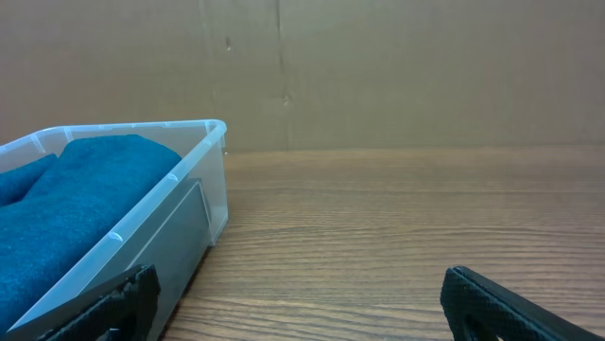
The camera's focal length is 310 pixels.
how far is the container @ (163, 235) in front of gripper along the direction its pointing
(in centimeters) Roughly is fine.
15 centimeters

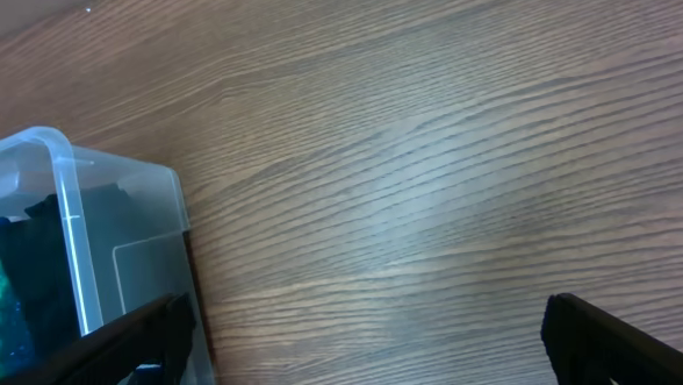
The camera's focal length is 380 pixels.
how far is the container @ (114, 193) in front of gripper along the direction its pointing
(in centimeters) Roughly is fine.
20 centimeters

